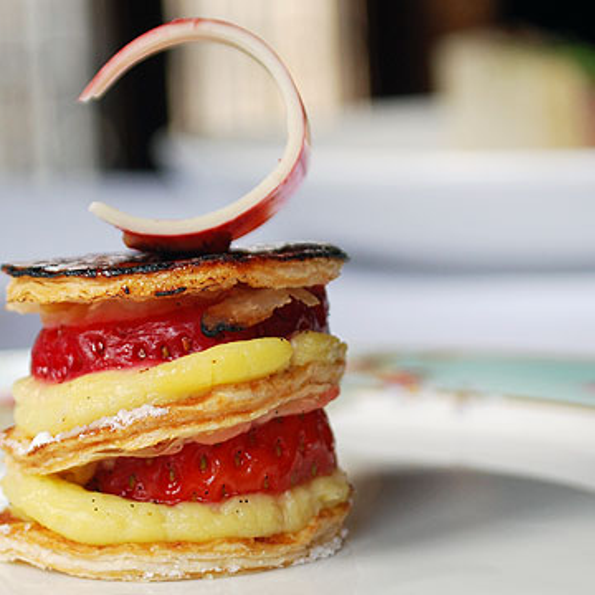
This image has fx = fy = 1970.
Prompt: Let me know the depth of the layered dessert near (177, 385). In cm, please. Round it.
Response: 28cm, roughly.

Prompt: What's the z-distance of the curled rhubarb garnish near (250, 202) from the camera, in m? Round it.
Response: Approximately 0.29m.

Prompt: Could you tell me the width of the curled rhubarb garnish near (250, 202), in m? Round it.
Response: About 0.03m, judging by the image.

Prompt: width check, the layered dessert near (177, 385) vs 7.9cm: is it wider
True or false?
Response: False

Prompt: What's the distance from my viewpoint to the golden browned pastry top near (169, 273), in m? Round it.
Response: That's 0.28m.

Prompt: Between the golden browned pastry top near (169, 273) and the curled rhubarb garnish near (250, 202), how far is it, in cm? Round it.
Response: That's roughly 2cm.

